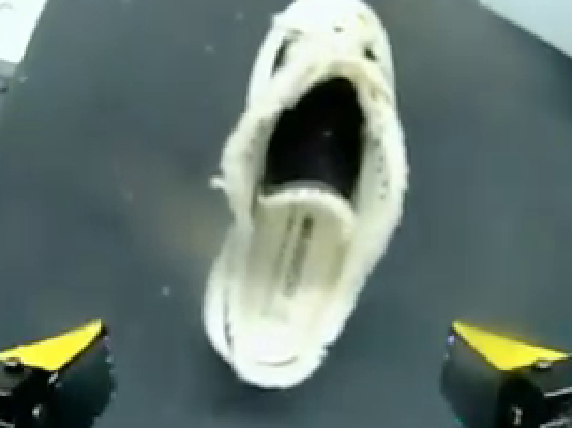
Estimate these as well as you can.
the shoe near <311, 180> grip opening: 0.09 m
